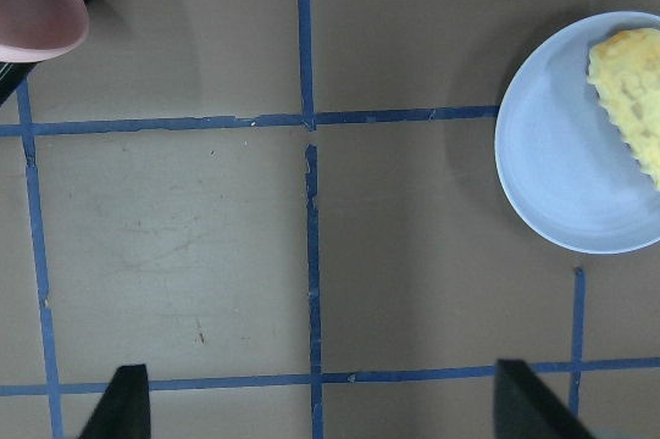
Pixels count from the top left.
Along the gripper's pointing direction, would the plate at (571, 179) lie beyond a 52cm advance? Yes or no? no
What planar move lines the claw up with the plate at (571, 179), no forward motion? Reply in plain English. The move is 24.4cm right and 1.4cm up.
